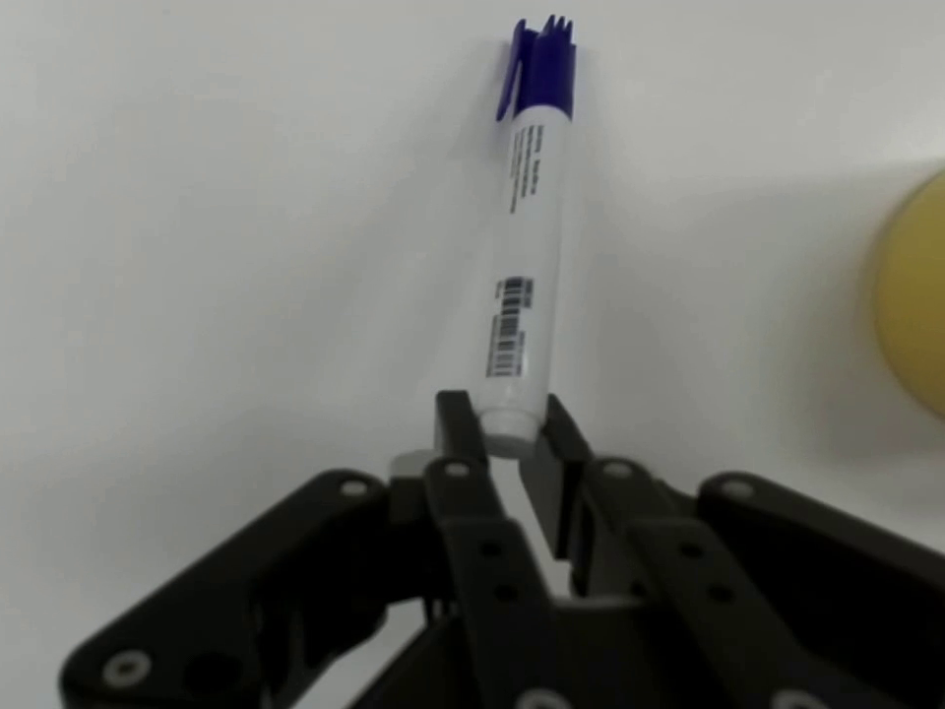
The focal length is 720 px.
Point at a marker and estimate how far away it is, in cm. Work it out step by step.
Pixel: (530, 247)
Endpoints: (494, 233), (561, 239)
Size in the image = √((561 − 494)² + (239 − 233)²) = 67 px
Physical size ≈ 1.6 cm
Distance = focal length × physical size ÷ size in the image = 720 × 1.6 ÷ 67 = 17.2 cm
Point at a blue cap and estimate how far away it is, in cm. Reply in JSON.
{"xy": [550, 73], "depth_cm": 19.1}
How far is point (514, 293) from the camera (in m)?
0.167
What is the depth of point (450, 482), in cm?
12.5
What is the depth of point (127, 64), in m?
0.222
